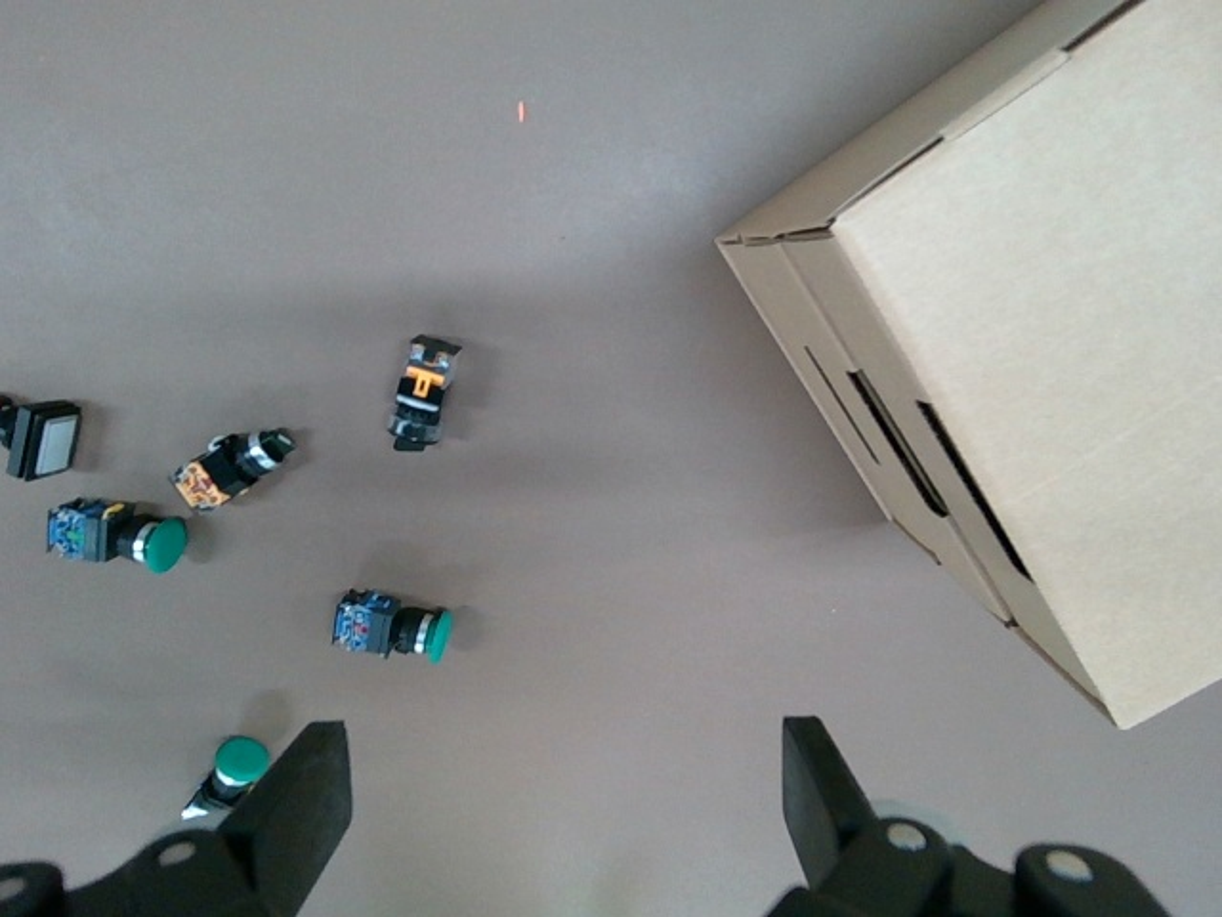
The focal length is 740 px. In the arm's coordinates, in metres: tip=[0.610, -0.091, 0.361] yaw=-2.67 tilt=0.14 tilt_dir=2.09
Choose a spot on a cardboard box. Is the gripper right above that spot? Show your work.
Cardboard box: at (1032, 344)
Where the gripper would land: (590, 414)
Offset right in the image ≈ 0.159 m
Offset up in the image ≈ 0.072 m
Image right, in the arm's axes = (cos(yaw), sin(yaw)) = (cos(-2.67), sin(-2.67)) = (-0.891, -0.454)
Image up, in the arm's axes = (-sin(yaw), cos(yaw)) = (0.454, -0.891)
Move = offset right × image right + offset up × image up = 0.159 × (-0.891, -0.454) + 0.072 × (0.454, -0.891) = (-0.109, -0.136) m
Target = tip + move = (0.610, -0.091) + (-0.109, -0.136) = (0.501, -0.227) m
Distance to move = √((-0.109)² + (-0.136)²) = 0.174 m
Lined up (within 0.02 m)? 0.174 ≥ 0.02, so no
